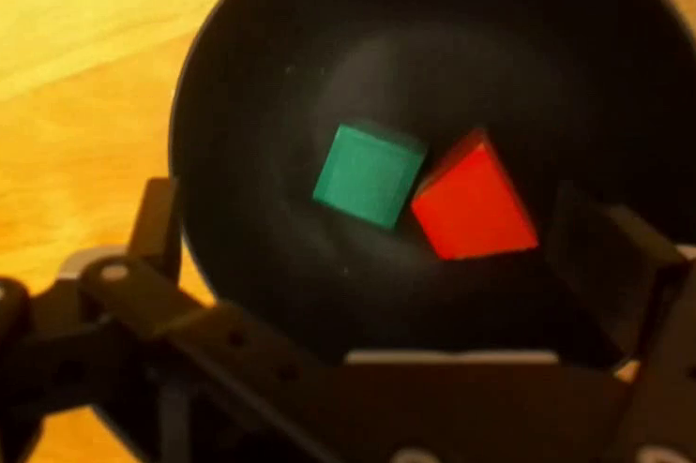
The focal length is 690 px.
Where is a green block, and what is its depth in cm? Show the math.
Location: (367, 179)
Edges: (352, 216), (386, 131)
Size in the image = √((386 - 352)² + (216 - 131)²) = 92 px
Actual size ≈ 3.5 cm
Depth = focal length × actual size / size in the image = 690 × 3.5 / 92 = 26.2 cm
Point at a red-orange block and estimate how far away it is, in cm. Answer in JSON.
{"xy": [476, 206], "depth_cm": 21.7}
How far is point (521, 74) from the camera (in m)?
0.26
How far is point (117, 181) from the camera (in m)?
0.33
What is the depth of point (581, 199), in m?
0.15
